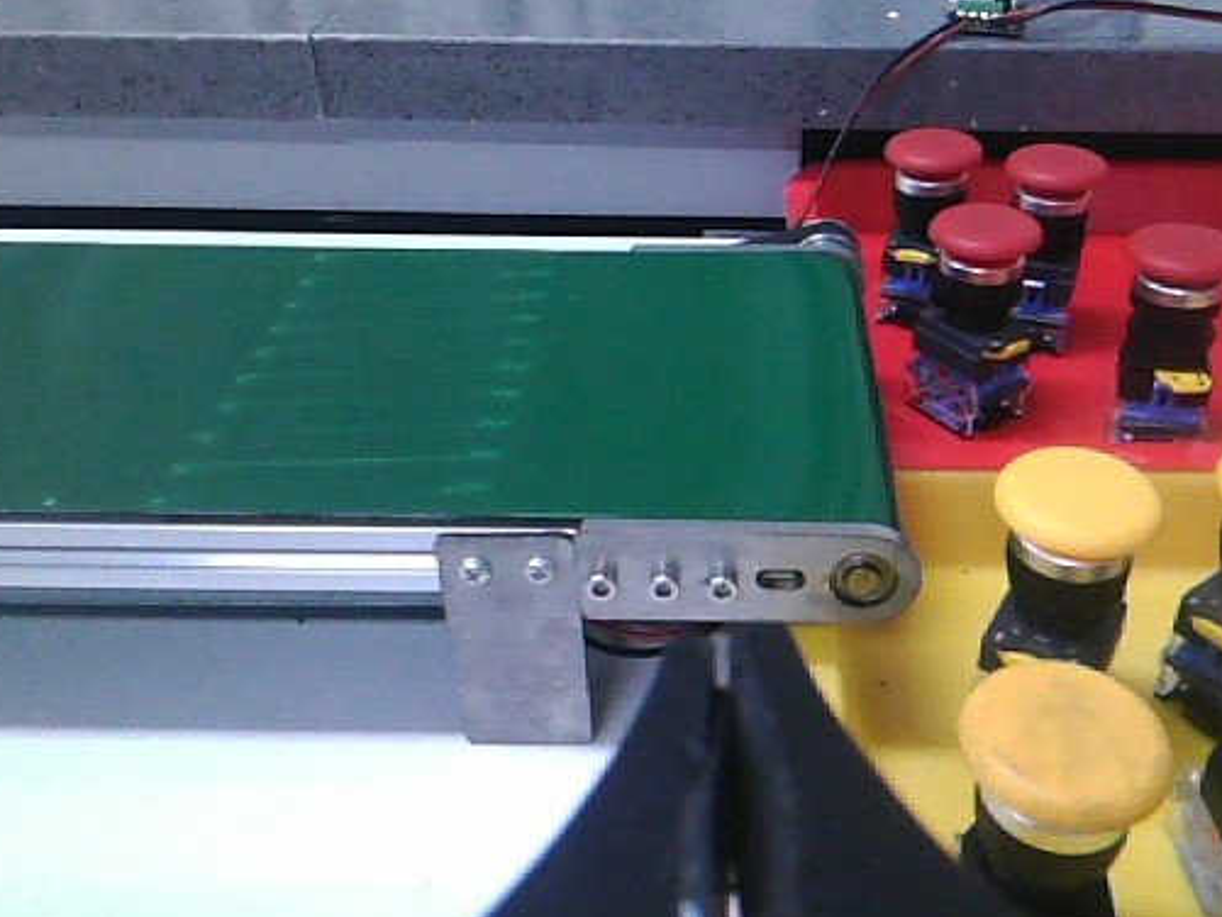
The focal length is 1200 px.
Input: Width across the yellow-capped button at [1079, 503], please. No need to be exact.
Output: 4 centimetres.
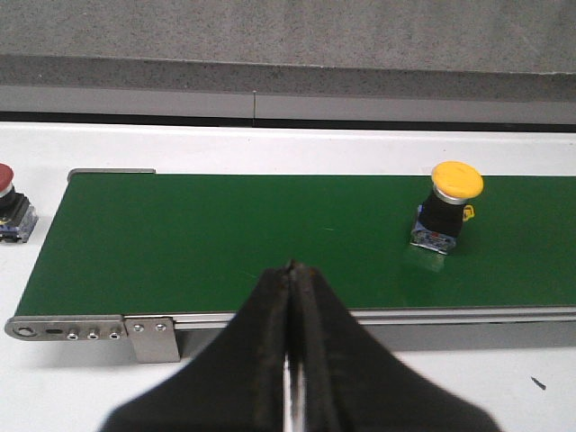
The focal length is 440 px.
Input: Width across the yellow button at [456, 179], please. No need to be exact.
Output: 4 centimetres.
